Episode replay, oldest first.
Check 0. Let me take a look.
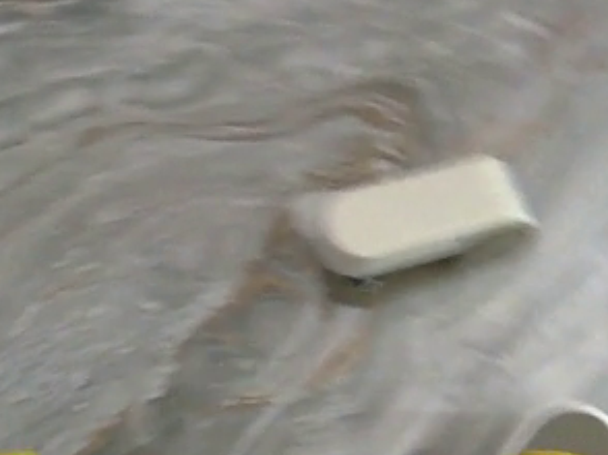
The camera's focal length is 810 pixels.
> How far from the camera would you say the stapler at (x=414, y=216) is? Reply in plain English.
The distance from the camera to the stapler at (x=414, y=216) comes out to 23.5 cm.
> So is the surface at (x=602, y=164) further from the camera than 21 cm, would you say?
Yes.
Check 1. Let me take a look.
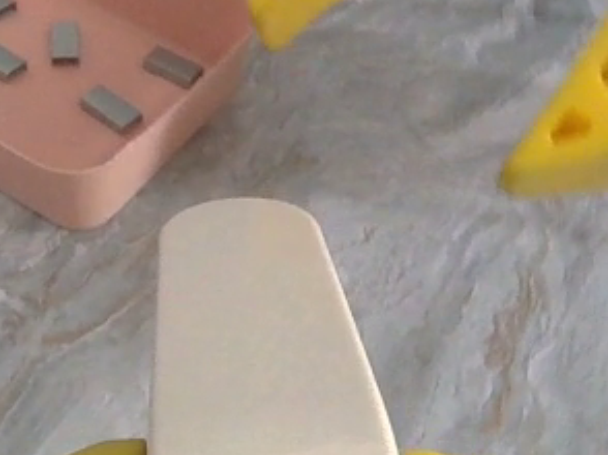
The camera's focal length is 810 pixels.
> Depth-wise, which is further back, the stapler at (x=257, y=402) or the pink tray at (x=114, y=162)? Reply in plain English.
In terms of distance to the camera, between the stapler at (x=257, y=402) and the pink tray at (x=114, y=162) the larger belongs to the pink tray.
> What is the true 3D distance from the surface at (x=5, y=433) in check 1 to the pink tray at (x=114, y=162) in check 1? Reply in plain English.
From the surface at (x=5, y=433) in check 1 to the pink tray at (x=114, y=162) in check 1 it is 9.9 cm.
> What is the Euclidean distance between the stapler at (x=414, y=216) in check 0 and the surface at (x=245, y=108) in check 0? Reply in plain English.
The vector from the stapler at (x=414, y=216) in check 0 to the surface at (x=245, y=108) in check 0 has a length of 9.2 cm.
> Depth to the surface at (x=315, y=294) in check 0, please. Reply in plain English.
From where the picture was taken, the surface at (x=315, y=294) in check 0 is about 26.8 cm away.
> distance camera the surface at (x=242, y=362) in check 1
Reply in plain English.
The estimated depth of the surface at (x=242, y=362) in check 1 from the camera is 8.1 cm.
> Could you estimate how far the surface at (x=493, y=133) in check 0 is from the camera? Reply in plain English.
The z-distance from the camera to the surface at (x=493, y=133) in check 0 is 28.4 cm.
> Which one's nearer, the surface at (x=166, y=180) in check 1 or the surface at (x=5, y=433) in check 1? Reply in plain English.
Of the surface at (x=166, y=180) in check 1 and the surface at (x=5, y=433) in check 1, the shallower in depth is the surface at (x=5, y=433) in check 1.
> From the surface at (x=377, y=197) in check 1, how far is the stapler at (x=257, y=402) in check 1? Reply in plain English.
Straight-line distance, the surface at (x=377, y=197) in check 1 to the stapler at (x=257, y=402) in check 1: 28.2 cm.
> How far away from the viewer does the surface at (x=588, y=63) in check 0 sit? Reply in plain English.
The distance between the lens and the surface at (x=588, y=63) in check 0 is 29.1 cm.
